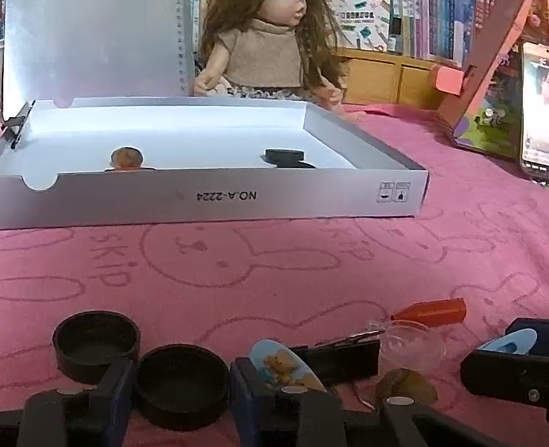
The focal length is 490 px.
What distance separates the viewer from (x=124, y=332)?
0.174 metres

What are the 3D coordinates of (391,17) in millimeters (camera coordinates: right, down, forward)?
(192, -317, 695)

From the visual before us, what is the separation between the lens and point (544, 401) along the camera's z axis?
0.149 meters

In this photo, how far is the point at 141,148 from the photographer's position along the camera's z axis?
1.332 feet

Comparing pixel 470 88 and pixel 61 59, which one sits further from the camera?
pixel 470 88

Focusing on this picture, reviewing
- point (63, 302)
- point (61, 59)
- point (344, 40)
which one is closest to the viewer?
point (63, 302)

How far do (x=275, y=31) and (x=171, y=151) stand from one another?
0.241 meters

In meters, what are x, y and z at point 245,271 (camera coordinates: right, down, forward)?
(-0.015, 0.025, 0.250)

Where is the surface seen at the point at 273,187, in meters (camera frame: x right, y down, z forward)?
(0.000, -0.022, 0.299)

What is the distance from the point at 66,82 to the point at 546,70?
565 mm

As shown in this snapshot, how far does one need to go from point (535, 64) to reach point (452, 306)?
43.4 cm

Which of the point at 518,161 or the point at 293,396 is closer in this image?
the point at 293,396

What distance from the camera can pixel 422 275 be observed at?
0.899ft

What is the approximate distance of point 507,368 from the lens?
169 mm

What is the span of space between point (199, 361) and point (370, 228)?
18.7cm

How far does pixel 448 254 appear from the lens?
0.307 metres

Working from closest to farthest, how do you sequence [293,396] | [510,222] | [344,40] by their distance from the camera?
[293,396], [510,222], [344,40]

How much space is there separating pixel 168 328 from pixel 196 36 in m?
0.466

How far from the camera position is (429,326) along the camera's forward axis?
0.223 meters

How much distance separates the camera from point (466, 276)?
0.283 m

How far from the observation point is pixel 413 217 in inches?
13.88
